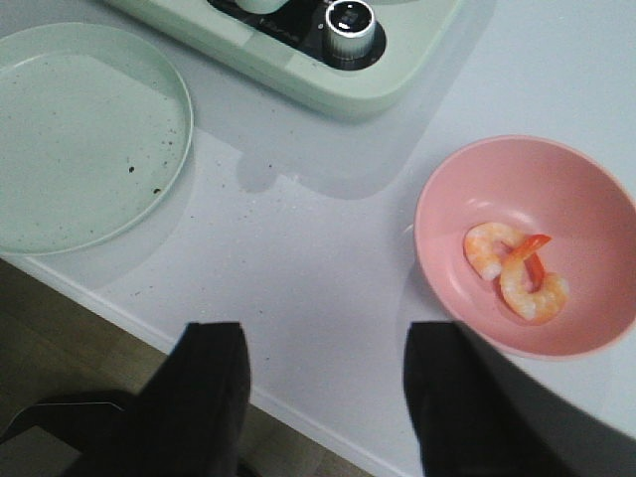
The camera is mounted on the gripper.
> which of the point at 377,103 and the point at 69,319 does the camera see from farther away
The point at 69,319.
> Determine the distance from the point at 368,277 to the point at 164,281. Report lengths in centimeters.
13.2 cm.
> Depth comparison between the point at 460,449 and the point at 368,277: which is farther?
The point at 368,277.
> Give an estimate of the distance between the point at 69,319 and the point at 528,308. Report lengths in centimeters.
99.5 cm.
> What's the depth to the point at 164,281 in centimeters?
31.4 cm.
